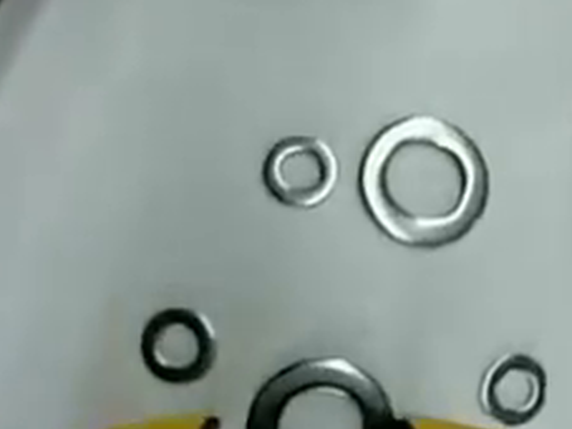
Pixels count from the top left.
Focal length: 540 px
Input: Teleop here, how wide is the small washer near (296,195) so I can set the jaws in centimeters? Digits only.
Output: 1.9
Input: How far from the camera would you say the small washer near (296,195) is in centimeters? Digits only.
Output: 14.0
